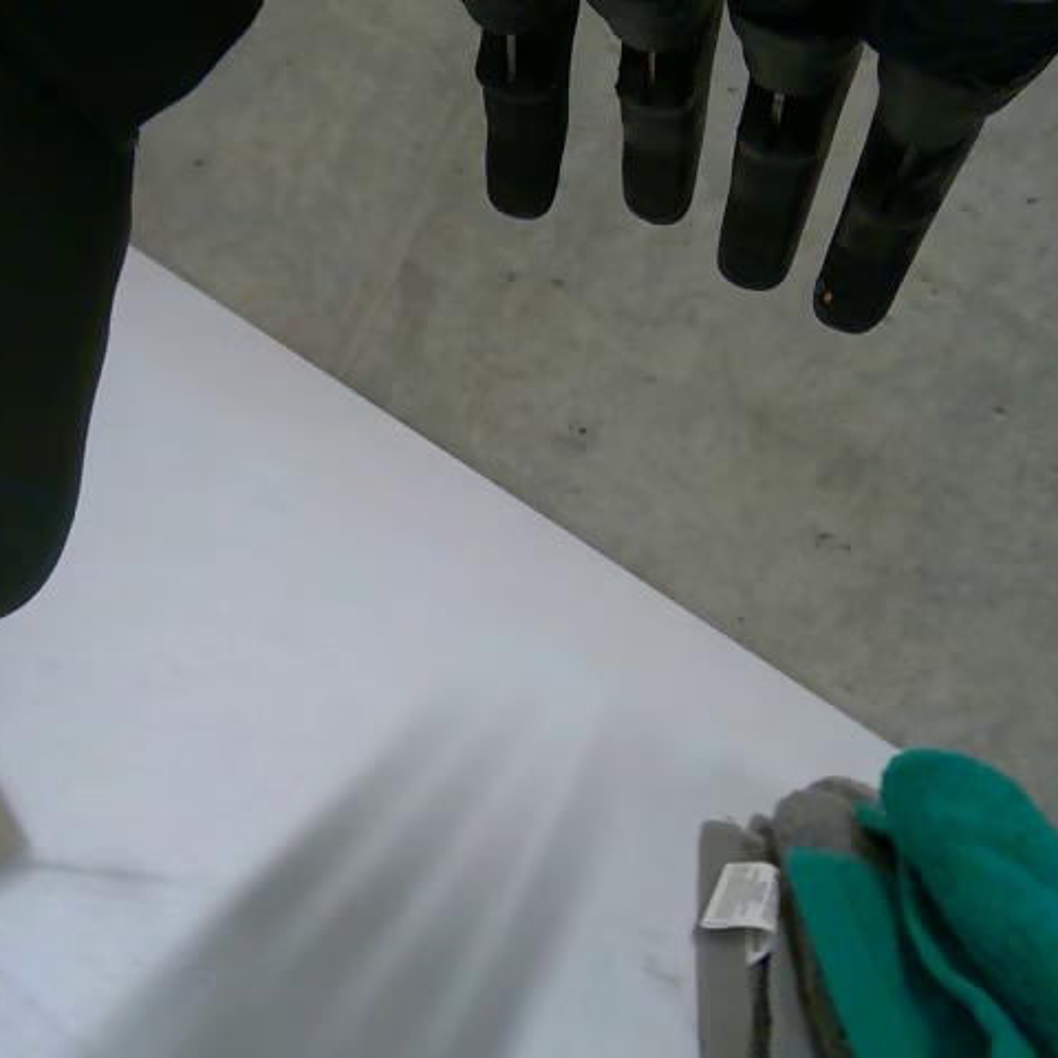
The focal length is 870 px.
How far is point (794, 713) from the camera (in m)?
0.62
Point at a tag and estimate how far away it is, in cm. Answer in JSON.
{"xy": [746, 893], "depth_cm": 35.3}
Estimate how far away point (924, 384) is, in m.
0.61
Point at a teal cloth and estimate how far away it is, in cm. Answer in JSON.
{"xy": [1006, 942], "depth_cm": 26.0}
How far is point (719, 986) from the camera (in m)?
0.33
